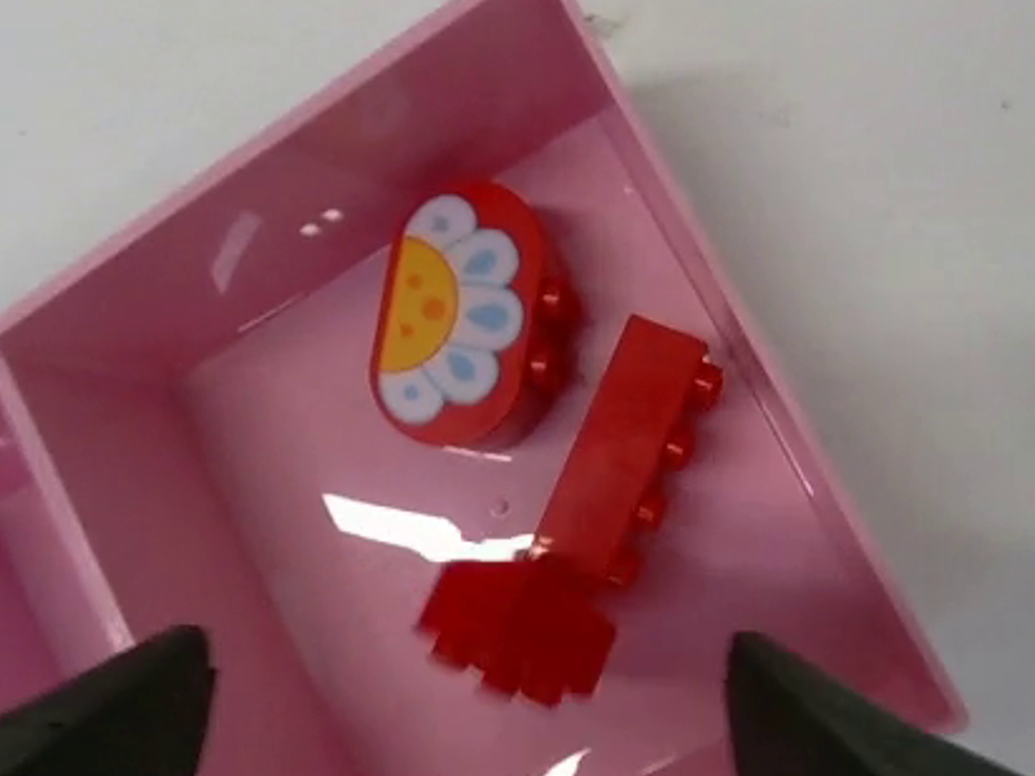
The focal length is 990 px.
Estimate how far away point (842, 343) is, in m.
0.24
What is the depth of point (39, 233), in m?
0.30
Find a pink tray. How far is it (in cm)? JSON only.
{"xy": [159, 444], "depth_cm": 26.4}
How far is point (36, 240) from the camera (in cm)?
29.9
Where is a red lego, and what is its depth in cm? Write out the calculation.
Pixel: (477, 306)
Edge pixels: (456, 444), (504, 189)
Size in pixels = sqrt((504 - 456)^2 + (444 - 189)^2) = 259 px
Real size: about 5.9 cm
Distance from the camera = focal length * real size / size in pixels = 990 * 5.9 / 259 = 22.6 cm
